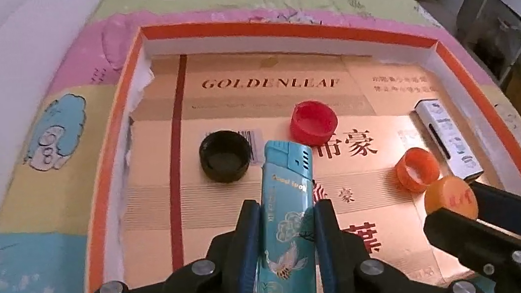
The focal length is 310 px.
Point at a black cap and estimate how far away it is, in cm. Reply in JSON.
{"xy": [224, 151], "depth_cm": 17.5}
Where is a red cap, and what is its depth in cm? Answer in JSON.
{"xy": [312, 124], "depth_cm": 20.7}
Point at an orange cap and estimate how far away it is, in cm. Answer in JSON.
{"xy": [417, 169], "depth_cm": 19.6}
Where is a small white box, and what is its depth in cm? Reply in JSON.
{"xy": [461, 160], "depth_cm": 20.3}
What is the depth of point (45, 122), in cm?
18.0
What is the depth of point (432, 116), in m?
0.228
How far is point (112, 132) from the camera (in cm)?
15.5
